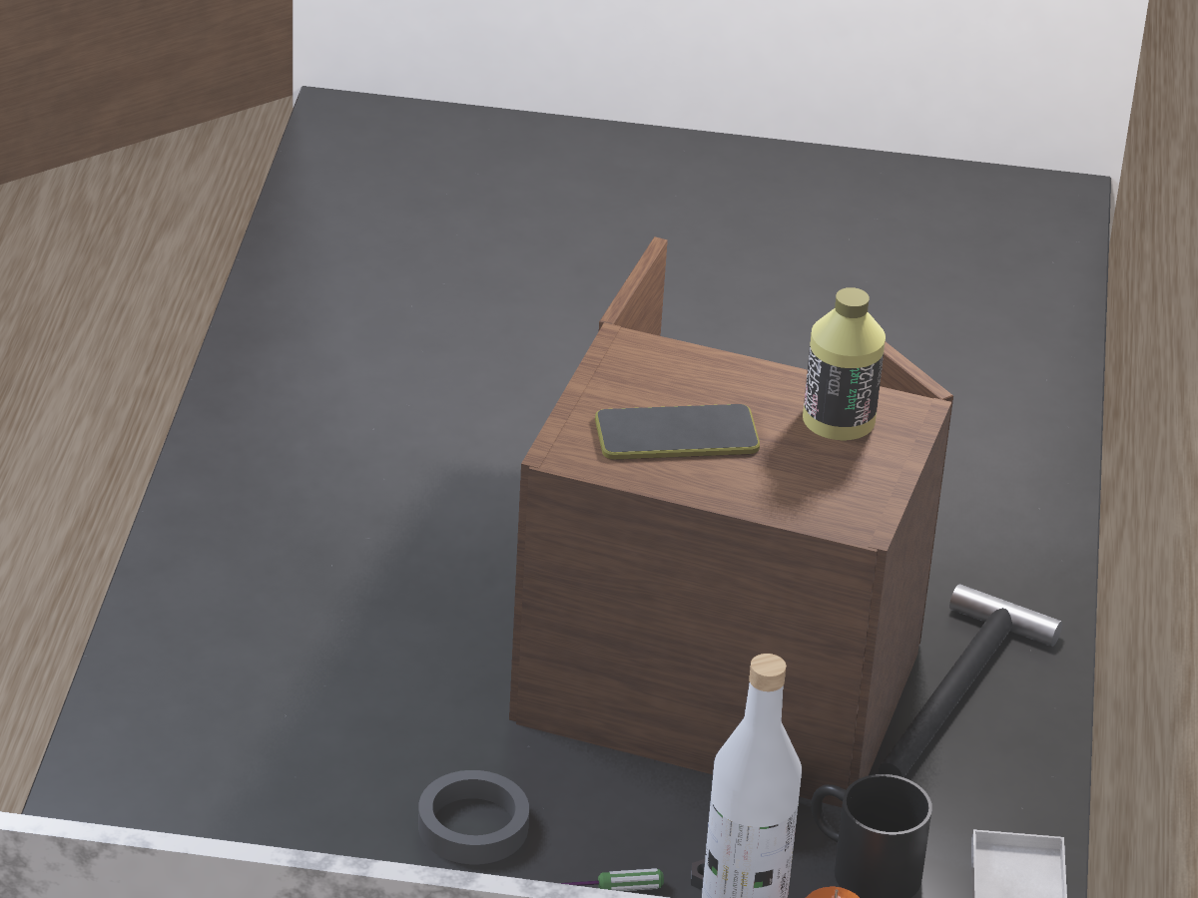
How far are the bottle located at (754, 796) and the surface at (296, 109) from each other? [m] Number only. 1.48
distance camera the surface at (296, 109)
[m] Number only. 4.33
From this vantage point, how far off is the bottle located at (754, 796)? [m] Number only. 3.12
What's the camera's distance to the screwdriver located at (627, 880)? [m] Number only. 3.27
How far off is the surface at (701, 531) from whoever took this picture? [m] Number only. 3.26
How far away from the viewer does the hammer located at (967, 667) sit? [m] Number only. 3.52
Estimate the camera's range to the surface at (881, 877). [m] Number only. 3.27
